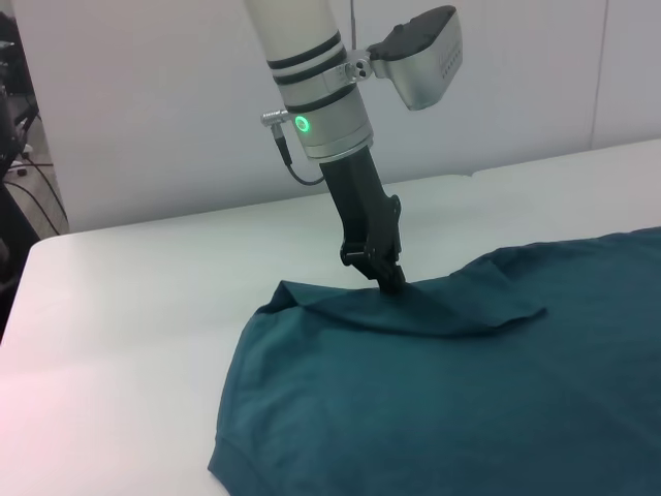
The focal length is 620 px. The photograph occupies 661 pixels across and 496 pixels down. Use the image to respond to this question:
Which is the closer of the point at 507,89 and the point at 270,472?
the point at 270,472

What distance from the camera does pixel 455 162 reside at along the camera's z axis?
35.45 inches

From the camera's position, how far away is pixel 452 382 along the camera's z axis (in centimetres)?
47.4

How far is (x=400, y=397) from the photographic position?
1.521 feet

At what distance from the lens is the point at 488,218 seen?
741mm

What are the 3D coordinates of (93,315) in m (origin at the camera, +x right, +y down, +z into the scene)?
(-0.231, 0.063, 0.599)

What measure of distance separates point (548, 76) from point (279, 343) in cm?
59.3

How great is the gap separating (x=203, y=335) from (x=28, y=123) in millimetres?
1356

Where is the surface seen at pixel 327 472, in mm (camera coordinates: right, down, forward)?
(-6, 143, 403)

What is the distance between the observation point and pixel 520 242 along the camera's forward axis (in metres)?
0.677

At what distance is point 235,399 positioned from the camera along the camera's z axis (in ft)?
1.523

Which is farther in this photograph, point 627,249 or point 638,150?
point 638,150

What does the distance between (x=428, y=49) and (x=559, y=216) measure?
14.17 inches

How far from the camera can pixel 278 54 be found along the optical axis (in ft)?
1.519

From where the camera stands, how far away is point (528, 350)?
1.645ft

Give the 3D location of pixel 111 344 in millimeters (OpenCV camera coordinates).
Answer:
(-198, 83, 553)

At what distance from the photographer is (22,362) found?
1.764 ft

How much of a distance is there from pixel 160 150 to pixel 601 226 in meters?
0.530

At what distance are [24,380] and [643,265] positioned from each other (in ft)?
1.849

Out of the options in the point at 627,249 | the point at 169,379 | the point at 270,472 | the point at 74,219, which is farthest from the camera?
the point at 74,219

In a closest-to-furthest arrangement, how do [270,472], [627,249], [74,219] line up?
[270,472] → [627,249] → [74,219]

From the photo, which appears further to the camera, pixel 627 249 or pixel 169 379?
pixel 627 249

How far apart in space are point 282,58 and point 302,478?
0.295 meters
